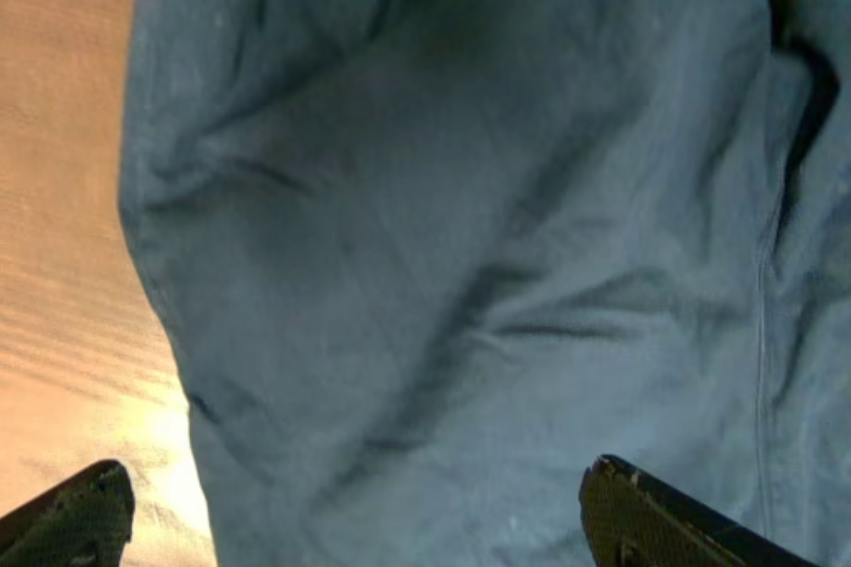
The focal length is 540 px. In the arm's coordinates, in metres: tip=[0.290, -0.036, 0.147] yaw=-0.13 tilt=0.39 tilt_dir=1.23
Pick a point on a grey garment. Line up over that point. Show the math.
Grey garment: at (498, 272)
Spot straight below the gripper: (328, 343)
Gap right in the picture ≈ 0.080 m
Gap up in the picture ≈ 0.034 m
Picture right, in the arm's axes = (cos(yaw), sin(yaw)) = (cos(-0.13), sin(-0.13)) = (0.992, -0.130)
Picture up, in the arm's axes = (-sin(yaw), cos(yaw)) = (0.130, 0.992)
Move = gap right × picture right + gap up × picture up = 0.080 × (0.992, -0.130) + 0.034 × (0.130, 0.992) = (0.084, 0.023) m
Target = tip + move = (0.290, -0.036) + (0.084, 0.023) = (0.374, -0.013) m
Distance to move = √(0.084² + 0.023²) = 0.087 m
Lined up before the move (within 0.02 m)? 0.087 ≥ 0.02, so no
